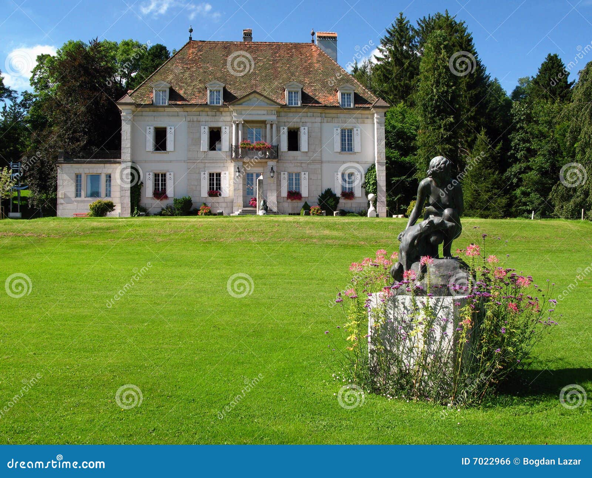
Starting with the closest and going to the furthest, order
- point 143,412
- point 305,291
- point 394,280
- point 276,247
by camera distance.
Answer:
point 143,412 → point 394,280 → point 305,291 → point 276,247

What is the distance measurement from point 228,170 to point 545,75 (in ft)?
104

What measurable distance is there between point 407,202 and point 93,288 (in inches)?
1276

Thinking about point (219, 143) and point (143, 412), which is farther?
point (219, 143)

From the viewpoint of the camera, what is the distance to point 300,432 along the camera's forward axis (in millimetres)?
5523

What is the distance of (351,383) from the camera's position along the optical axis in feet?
23.2

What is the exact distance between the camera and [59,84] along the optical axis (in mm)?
41156

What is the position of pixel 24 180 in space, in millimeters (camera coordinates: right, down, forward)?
(-21995, -4761, 41031)

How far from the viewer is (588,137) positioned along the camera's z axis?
27984 millimetres

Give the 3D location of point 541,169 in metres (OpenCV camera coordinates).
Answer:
(19.05, -5.42, 39.28)

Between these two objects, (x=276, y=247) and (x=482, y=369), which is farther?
(x=276, y=247)

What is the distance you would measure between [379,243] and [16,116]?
4358 cm

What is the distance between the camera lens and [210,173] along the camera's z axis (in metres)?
35.2

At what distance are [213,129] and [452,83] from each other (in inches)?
774

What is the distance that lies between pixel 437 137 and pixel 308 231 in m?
20.9

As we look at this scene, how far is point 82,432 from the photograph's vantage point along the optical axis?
17.8 feet

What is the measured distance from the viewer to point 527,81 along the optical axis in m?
62.1

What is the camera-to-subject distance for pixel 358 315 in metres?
6.76

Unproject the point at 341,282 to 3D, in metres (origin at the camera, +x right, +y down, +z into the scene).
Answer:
(1.33, 1.29, 14.80)

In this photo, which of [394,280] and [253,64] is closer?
[394,280]

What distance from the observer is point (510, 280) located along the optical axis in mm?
6793

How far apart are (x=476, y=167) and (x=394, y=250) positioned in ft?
67.6

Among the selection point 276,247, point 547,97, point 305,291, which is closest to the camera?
point 305,291
